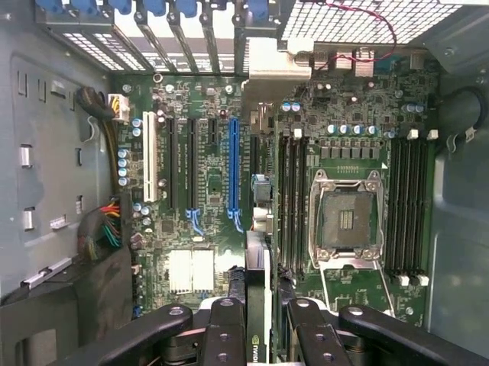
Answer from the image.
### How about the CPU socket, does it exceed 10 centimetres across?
no

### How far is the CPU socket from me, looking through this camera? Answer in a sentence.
It's 30.7 centimetres away.

